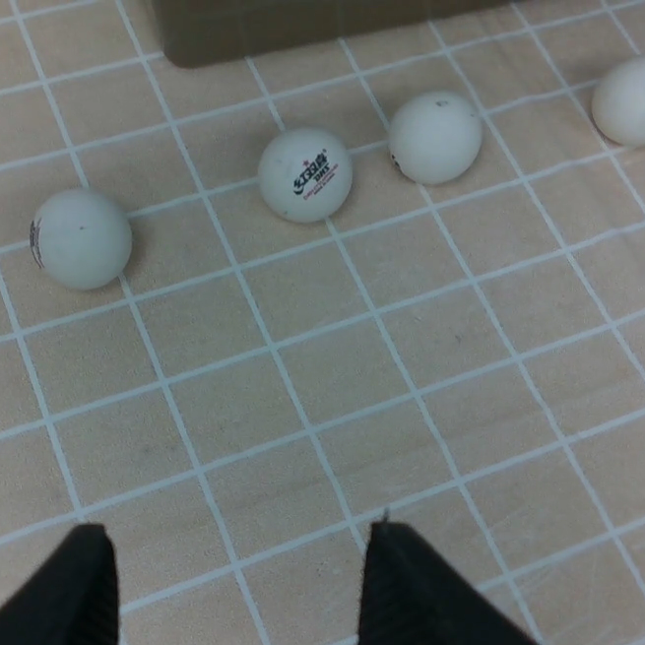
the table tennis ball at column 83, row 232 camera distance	33.8 centimetres
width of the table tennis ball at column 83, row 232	3.9 centimetres
